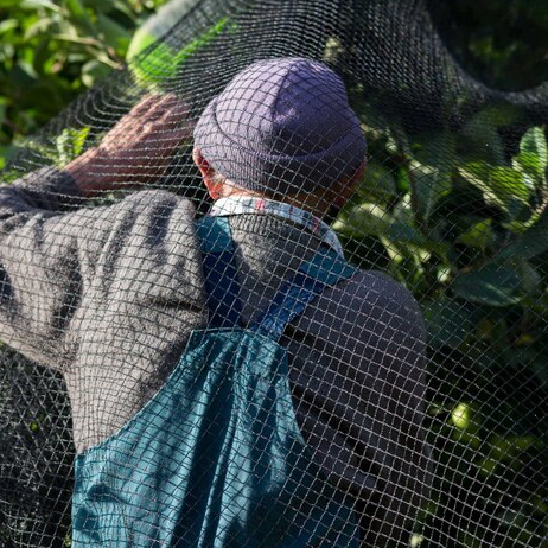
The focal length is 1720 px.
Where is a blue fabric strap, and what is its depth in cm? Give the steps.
Location: (220, 273)
Edge pixels: (212, 217), (227, 326)
Apparent span = √((227 − 212)² + (326 − 217)²) = 110 px
Real span ≈ 13.2 cm
Depth = focal length × real span ÷ apparent span = 1720 × 13.2 ÷ 110 = 206.4 cm
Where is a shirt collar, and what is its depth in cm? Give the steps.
Location: (276, 211)
Edge pixels: (215, 201), (337, 235)
Apparent span = √((337 − 215)² + (235 − 201)²) = 127 px
Real span ≈ 15.4 cm
Depth = focal length × real span ÷ apparent span = 1720 × 15.4 ÷ 127 = 208.6 cm
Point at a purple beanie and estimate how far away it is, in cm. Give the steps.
Location: (282, 128)
Edge pixels: (196, 128), (361, 128)
Apparent span = 361 − 196 = 165 px
Real span ≈ 20.2 cm
Depth = focal length × real span ÷ apparent span = 1720 × 20.2 ÷ 165 = 210.6 cm
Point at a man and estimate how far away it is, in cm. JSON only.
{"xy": [157, 279], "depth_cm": 204.8}
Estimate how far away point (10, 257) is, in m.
2.136
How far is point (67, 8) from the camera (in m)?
2.833
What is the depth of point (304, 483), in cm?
204.6
